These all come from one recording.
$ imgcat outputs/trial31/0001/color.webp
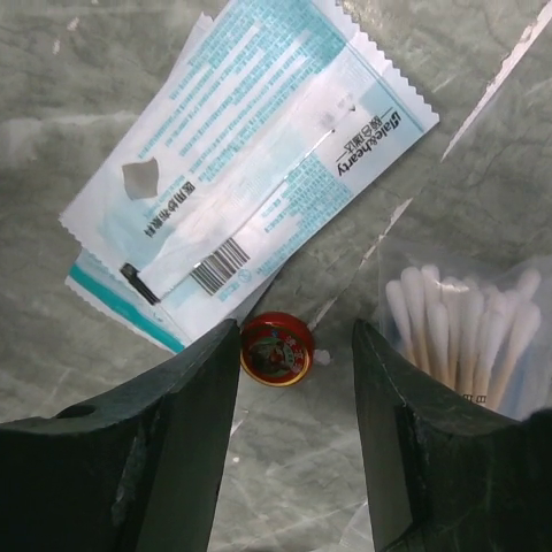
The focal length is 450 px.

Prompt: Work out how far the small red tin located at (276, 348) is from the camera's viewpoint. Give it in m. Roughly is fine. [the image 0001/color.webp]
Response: 0.15 m.

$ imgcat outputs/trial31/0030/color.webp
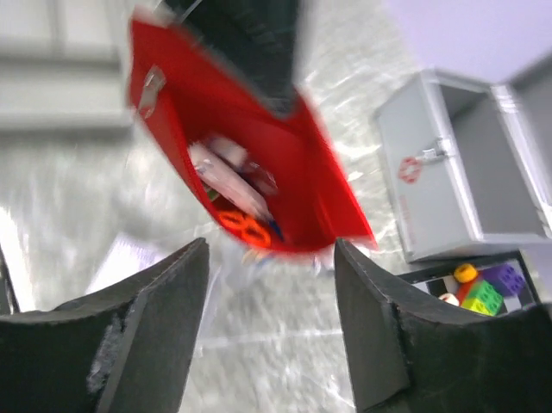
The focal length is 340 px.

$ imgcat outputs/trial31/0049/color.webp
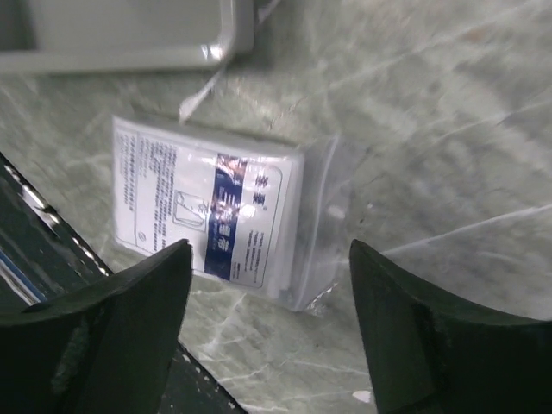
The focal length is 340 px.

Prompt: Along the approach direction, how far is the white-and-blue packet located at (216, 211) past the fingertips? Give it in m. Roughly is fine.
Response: 0.01 m.

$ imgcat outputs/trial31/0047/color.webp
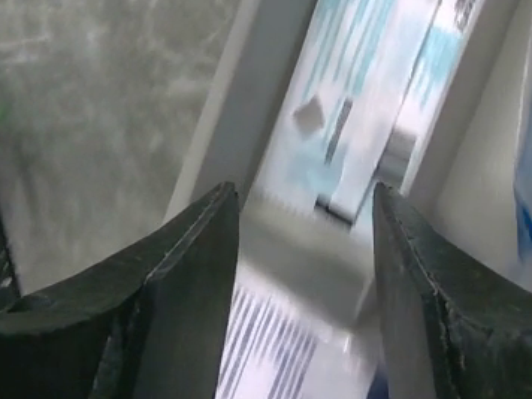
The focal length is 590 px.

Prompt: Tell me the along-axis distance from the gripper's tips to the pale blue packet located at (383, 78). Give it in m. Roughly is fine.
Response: 0.06 m.

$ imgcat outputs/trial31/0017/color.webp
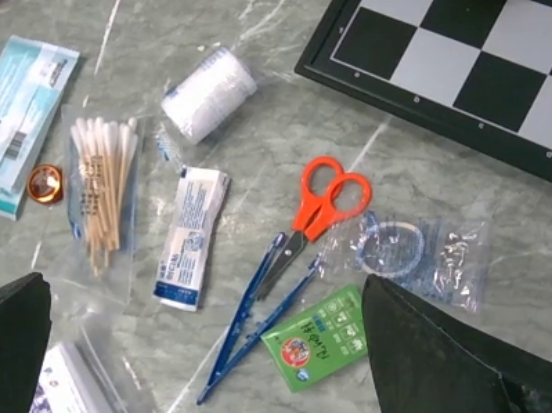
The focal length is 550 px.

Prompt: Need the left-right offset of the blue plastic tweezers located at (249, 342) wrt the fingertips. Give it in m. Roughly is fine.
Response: 0.02 m right.

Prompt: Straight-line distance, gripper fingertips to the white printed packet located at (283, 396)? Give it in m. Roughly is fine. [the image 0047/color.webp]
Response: 0.07 m.

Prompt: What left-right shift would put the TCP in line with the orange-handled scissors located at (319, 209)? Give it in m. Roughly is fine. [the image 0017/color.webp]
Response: 0.06 m right.

